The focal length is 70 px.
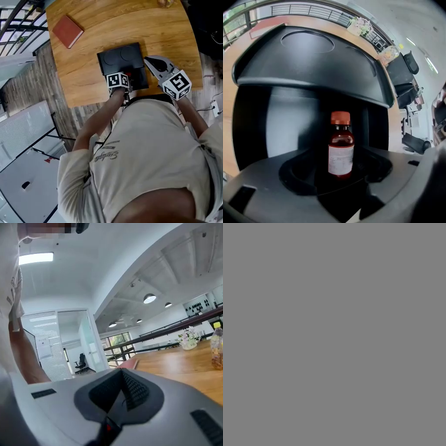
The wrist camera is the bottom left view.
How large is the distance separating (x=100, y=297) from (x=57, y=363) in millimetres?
2029

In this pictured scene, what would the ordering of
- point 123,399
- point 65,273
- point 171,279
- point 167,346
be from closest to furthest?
point 123,399
point 167,346
point 65,273
point 171,279

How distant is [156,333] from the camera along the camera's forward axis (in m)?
0.923

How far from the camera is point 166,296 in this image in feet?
14.080

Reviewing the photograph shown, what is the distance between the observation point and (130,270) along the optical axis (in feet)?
3.432

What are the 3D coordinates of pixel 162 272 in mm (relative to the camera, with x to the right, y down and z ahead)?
(2463, -3150, 2481)

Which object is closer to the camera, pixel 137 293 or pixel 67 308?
pixel 67 308

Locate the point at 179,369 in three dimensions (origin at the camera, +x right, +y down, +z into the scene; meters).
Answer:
(0.382, 0.208, 0.290)

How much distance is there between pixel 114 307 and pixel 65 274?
342.8 centimetres

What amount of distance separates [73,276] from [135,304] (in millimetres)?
4189

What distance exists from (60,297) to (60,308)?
38.8 centimetres

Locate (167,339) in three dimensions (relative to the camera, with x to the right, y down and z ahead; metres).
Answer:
(4.387, 0.409, 4.781)

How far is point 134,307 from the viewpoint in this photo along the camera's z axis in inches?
209.12

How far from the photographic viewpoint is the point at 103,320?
5.511 metres

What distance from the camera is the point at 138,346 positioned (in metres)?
6.478

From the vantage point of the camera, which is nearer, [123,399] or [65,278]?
[123,399]

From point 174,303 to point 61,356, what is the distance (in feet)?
23.315

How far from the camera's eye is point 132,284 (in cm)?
250.9

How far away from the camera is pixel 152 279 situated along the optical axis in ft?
9.647

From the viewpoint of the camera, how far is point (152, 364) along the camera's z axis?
528 millimetres

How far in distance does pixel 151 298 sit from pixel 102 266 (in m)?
1.952

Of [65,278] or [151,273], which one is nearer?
[65,278]

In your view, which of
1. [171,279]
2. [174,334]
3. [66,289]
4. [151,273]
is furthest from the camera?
[174,334]
